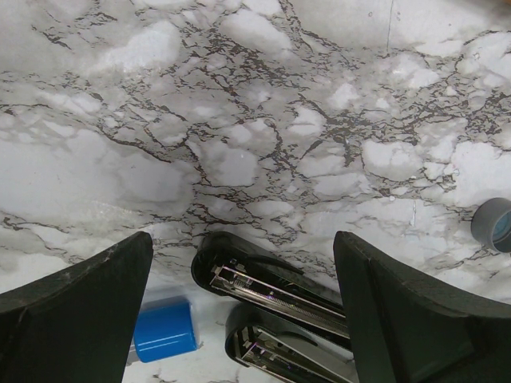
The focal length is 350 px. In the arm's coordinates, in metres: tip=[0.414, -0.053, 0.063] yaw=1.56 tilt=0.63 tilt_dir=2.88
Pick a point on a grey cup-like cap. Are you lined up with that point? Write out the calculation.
Grey cup-like cap: at (503, 221)
Where the gripper would land, going straight down: (232, 207)
Error right in the image ≈ 0.177 m
Error up in the image ≈ -0.019 m
Image right, in the arm's axes = (cos(yaw), sin(yaw)) = (cos(1.56), sin(1.56)) = (0.011, 1.000)
Image up, in the arm's axes = (-sin(yaw), cos(yaw)) = (-1.000, 0.011)
Move = error right · image right + error up · image up = 0.177 · (0.011, 1.000) + (-0.019) · (-1.000, 0.011) = (0.021, 0.177) m
New position = tip + move = (0.414, -0.053) + (0.021, 0.177) = (0.435, 0.124) m
Length of the move = √(0.021² + 0.177²) = 0.178 m
Lined up (within 0.02 m)? 0.178 ≥ 0.02, so no
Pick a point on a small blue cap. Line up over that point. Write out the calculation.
Small blue cap: at (164, 339)
Where the gripper would land, going straight down: (232, 207)
Error right in the image ≈ -0.040 m
Error up in the image ≈ -0.066 m
Image right, in the arm's axes = (cos(yaw), sin(yaw)) = (cos(1.56), sin(1.56)) = (0.011, 1.000)
Image up, in the arm's axes = (-sin(yaw), cos(yaw)) = (-1.000, 0.011)
Move = error right · image right + error up · image up = -0.040 · (0.011, 1.000) + (-0.066) · (-1.000, 0.011) = (0.066, -0.041) m
New position = tip + move = (0.414, -0.053) + (0.066, -0.041) = (0.480, -0.094) m
Length of the move = √(0.066² + (-0.041)²) = 0.078 m
Lined up before moving (within 0.02 m)? 0.078 ≥ 0.02, so no
